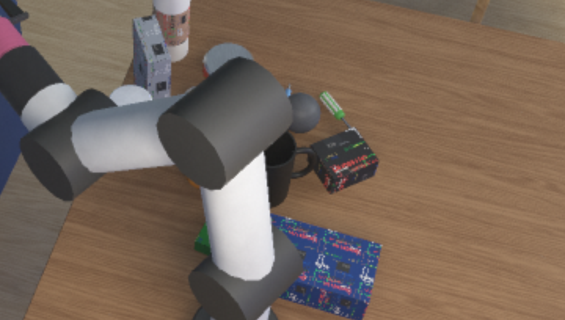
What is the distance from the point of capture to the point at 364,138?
5.097ft

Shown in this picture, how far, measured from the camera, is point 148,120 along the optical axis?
1003 millimetres

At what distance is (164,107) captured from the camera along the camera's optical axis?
99.5 cm

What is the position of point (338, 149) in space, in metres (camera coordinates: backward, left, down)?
(-1.480, -0.085, -0.016)

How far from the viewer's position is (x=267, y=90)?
954 millimetres

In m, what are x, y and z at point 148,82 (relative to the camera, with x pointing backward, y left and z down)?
(-1.402, 0.197, -0.114)

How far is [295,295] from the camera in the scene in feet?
4.446

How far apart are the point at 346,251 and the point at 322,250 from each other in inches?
1.29

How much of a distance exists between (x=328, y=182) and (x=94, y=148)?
0.497 m

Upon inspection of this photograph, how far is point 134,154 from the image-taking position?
1028 mm

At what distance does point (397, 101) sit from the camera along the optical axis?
160.6cm

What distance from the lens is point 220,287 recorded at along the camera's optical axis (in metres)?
1.106

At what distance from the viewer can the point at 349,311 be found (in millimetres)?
1351

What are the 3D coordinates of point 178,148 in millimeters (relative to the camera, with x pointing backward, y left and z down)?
(-963, 105, -12)
